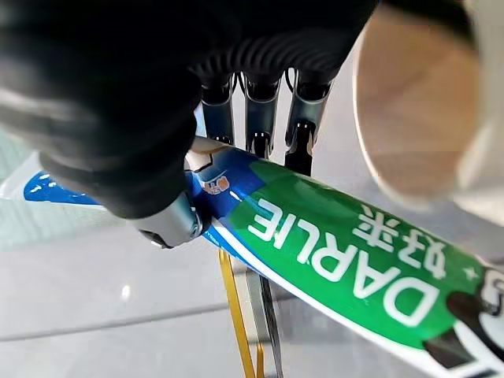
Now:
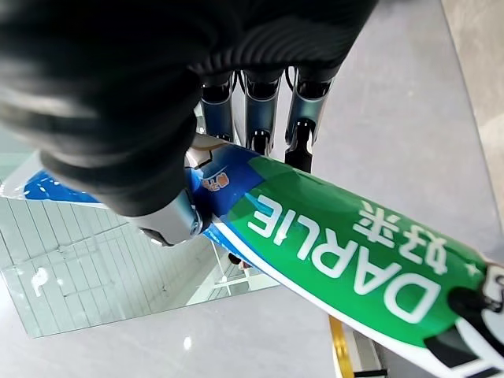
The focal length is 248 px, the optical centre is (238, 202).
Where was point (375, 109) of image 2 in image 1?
hidden
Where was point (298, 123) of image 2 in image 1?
on the gripper
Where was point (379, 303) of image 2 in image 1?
moved
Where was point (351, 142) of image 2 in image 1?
hidden
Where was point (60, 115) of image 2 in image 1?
on the gripper
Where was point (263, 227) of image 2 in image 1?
moved
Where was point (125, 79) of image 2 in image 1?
on the gripper
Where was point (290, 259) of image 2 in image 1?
moved
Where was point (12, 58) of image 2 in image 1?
on the gripper
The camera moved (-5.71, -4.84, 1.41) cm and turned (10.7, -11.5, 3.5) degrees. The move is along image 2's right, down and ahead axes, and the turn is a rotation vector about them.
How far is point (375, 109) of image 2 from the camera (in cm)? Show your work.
Same point in image 1: hidden, so can't triangulate
Estimated depth: about 33.2 cm
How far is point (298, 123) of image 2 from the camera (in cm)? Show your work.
Same point in image 1: it moves with the camera, so can't triangulate
Estimated depth: about 14.1 cm
